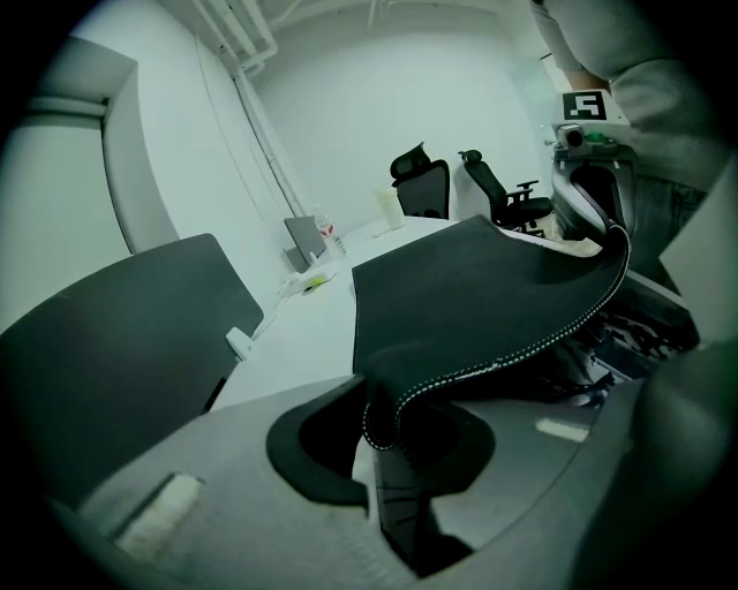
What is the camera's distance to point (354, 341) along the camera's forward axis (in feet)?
0.704

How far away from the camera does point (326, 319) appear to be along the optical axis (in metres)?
0.299

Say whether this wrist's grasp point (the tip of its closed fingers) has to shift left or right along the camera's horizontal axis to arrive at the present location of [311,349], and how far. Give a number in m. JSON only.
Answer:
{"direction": "left", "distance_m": 0.094}

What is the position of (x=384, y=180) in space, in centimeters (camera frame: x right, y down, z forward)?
(13.5, -111.7, 155.9)

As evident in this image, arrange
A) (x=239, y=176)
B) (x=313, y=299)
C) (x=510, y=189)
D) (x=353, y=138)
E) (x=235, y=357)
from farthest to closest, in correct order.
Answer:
1. (x=510, y=189)
2. (x=353, y=138)
3. (x=239, y=176)
4. (x=313, y=299)
5. (x=235, y=357)

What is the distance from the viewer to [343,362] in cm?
19.3

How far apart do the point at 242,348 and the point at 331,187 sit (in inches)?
66.82

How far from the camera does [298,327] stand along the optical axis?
31.4 cm

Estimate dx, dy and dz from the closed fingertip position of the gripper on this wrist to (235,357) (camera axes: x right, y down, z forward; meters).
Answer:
(-0.265, 0.072, 0.161)

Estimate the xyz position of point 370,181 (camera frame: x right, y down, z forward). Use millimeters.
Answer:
(-3, -1097, 1554)

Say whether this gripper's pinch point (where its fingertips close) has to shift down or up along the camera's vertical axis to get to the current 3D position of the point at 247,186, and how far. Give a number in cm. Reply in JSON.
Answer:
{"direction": "up", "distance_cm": 56.5}

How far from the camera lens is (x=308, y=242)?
0.869 metres

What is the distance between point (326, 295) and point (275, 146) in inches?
56.76

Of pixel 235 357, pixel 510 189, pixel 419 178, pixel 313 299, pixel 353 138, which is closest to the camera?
pixel 235 357

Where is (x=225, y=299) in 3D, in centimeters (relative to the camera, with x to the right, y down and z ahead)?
(-29.6, 1.4, 29.4)

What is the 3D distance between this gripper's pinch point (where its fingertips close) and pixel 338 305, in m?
0.229

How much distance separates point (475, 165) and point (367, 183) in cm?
109.5

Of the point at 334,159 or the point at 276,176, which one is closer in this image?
the point at 276,176

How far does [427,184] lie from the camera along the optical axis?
967mm

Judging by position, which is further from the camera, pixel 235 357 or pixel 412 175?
pixel 412 175

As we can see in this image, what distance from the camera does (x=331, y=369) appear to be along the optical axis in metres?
0.190

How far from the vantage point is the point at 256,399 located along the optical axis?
0.180m

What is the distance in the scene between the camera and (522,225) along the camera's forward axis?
4.441ft

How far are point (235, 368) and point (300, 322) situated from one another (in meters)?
0.156

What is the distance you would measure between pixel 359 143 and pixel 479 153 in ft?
4.049

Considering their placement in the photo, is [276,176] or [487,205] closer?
[276,176]

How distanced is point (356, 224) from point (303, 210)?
0.632 m
